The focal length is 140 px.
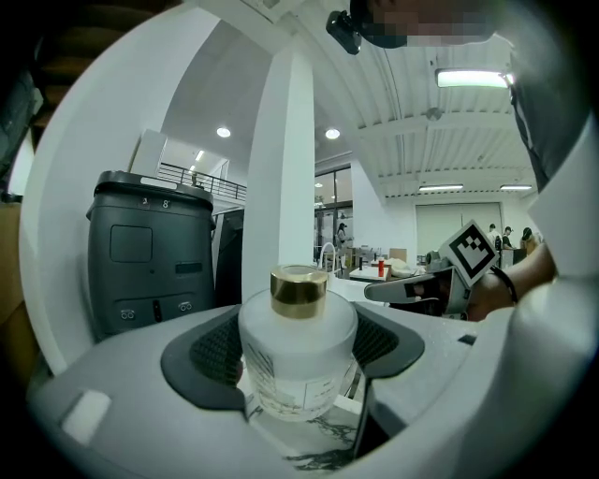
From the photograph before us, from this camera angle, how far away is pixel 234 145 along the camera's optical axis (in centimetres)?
459.3

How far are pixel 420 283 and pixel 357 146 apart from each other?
2467 mm

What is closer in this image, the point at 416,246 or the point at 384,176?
the point at 384,176

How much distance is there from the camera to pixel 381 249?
5047 mm

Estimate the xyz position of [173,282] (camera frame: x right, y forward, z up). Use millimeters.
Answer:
(-489, 431, -173)

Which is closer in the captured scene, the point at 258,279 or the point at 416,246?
the point at 258,279

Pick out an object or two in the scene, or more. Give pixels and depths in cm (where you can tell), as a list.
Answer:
- glossy gold metallic cap (298, 286): 7.8 cm
- polished white marble-look counter (314, 445)

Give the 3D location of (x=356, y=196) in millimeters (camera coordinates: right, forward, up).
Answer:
(2333, 5426, 1678)

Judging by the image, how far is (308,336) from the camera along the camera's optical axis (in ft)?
0.238

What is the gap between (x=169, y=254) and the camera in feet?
1.402

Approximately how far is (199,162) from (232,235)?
19.295ft

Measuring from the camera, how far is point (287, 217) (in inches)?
18.84

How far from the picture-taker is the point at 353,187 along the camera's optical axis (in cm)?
546.3

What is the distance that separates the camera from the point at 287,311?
3.19 inches

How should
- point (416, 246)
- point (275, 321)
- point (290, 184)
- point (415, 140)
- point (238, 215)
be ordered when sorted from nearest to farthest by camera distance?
point (275, 321), point (290, 184), point (238, 215), point (415, 140), point (416, 246)

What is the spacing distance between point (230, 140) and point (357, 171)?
5131 millimetres

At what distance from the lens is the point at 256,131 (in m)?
0.607

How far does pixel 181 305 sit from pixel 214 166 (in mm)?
6539
